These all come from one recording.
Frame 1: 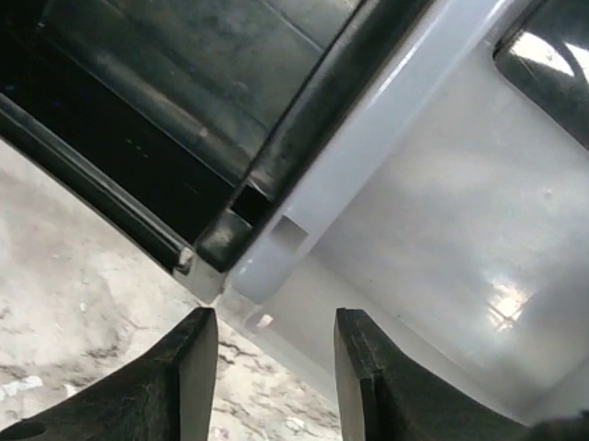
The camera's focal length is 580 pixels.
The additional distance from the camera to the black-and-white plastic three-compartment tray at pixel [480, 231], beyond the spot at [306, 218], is 0.068 m.
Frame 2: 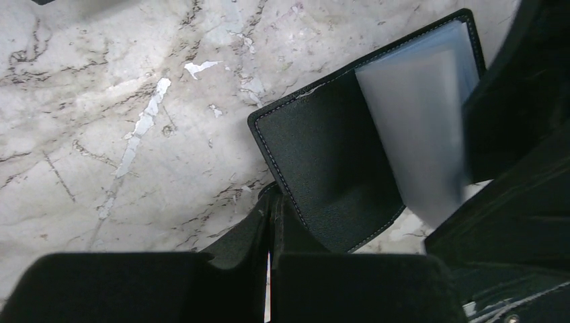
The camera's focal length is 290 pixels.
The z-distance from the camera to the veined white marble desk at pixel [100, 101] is 0.159 m.
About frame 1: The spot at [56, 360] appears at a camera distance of 0.247 m.
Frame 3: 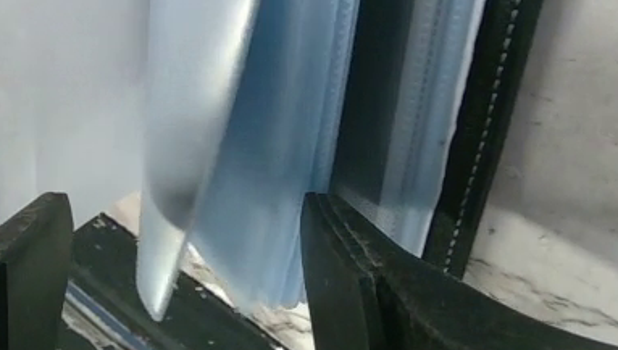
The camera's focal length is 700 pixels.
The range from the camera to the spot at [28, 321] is 0.108 m.
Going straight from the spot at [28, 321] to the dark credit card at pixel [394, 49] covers 0.081 m.
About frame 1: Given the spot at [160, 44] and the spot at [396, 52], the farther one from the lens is the spot at [160, 44].
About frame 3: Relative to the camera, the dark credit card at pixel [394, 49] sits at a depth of 0.133 m.
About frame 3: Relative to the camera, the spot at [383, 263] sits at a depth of 0.104 m.
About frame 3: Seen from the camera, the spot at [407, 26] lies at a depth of 0.130 m.
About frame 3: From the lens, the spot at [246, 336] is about 0.249 m away.
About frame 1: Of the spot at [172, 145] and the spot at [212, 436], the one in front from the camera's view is the spot at [172, 145].
